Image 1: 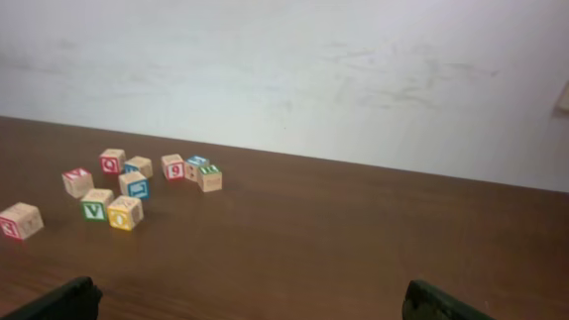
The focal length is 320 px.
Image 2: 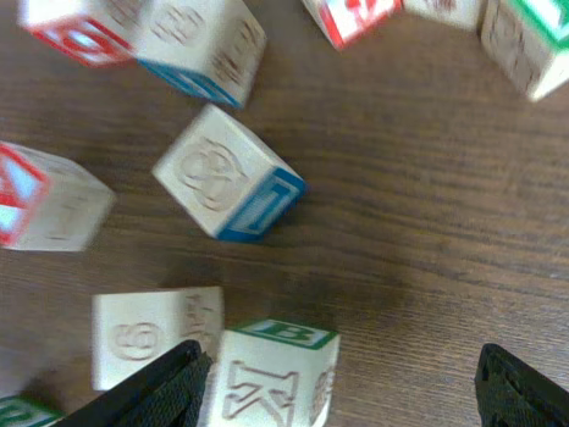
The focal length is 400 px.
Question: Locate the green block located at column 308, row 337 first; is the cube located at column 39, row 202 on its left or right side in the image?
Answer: left

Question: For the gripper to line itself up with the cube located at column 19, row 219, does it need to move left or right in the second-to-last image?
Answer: left

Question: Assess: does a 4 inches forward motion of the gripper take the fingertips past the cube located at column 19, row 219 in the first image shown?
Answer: No.

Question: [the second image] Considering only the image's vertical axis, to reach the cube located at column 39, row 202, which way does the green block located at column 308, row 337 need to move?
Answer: up

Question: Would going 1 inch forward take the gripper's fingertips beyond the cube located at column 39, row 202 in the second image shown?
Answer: No.

